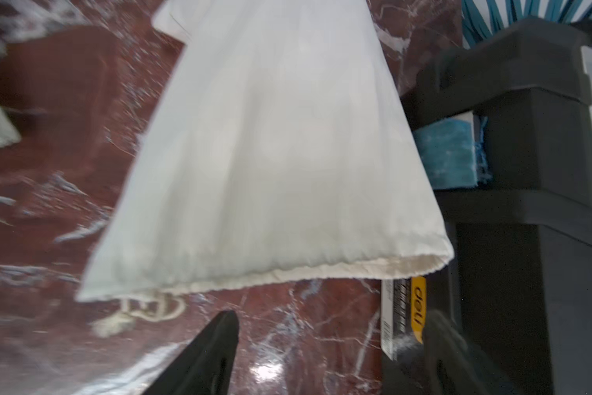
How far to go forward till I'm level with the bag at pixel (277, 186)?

42mm

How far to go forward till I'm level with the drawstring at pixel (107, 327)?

68mm

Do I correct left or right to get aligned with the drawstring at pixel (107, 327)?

Left

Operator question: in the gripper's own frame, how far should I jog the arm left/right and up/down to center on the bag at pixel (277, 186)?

25mm to the left, 30mm up

